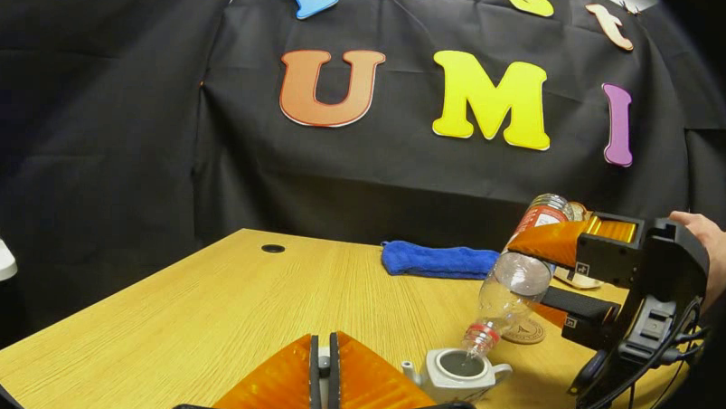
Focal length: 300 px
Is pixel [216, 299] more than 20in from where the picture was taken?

No.

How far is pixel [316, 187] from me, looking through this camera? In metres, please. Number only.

0.778

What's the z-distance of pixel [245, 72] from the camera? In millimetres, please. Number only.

785

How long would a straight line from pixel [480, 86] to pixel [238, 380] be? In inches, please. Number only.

34.5

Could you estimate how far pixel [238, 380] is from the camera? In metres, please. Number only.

0.189

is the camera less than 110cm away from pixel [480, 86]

Yes.

